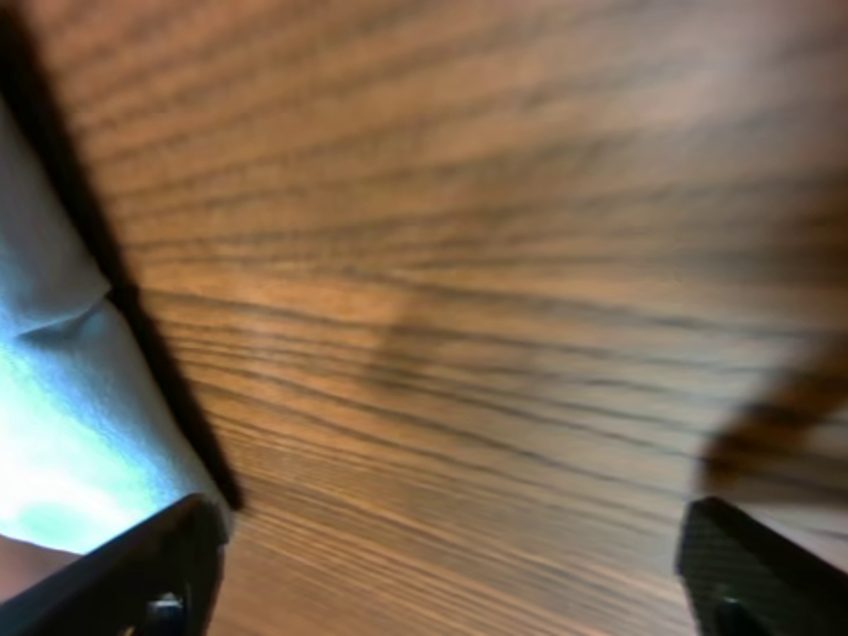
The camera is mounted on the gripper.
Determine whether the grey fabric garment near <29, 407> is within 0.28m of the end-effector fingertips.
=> yes
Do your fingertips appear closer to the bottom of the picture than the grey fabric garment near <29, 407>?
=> yes
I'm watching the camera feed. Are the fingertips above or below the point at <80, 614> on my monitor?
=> above
